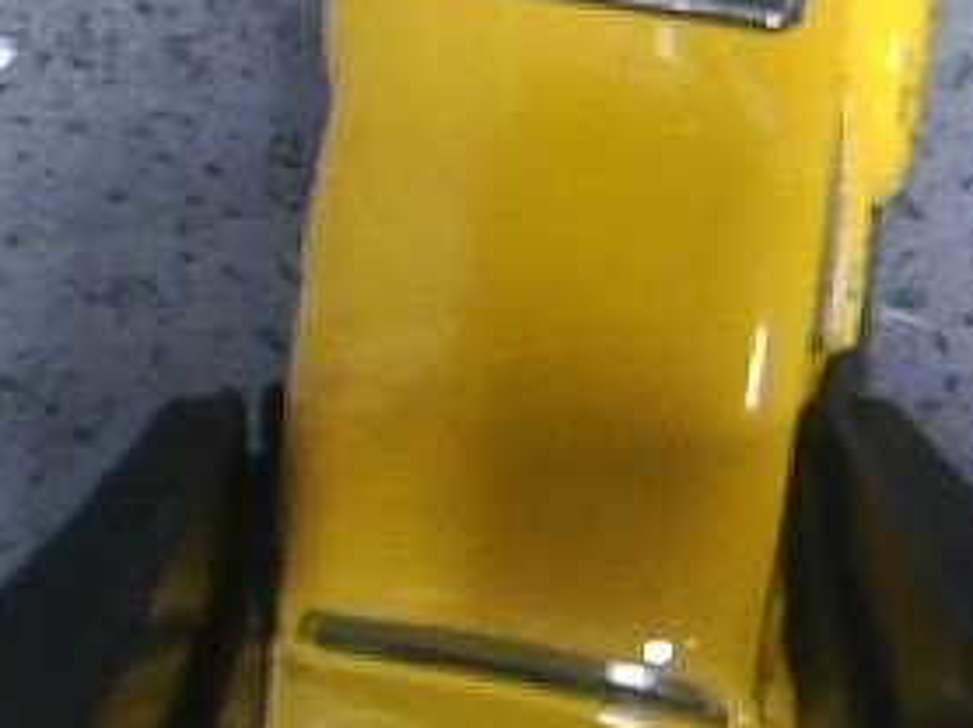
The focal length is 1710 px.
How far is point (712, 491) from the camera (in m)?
0.113
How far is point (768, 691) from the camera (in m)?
0.116
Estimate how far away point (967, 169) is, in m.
0.145
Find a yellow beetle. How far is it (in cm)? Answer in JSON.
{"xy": [628, 5], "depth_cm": 11.5}
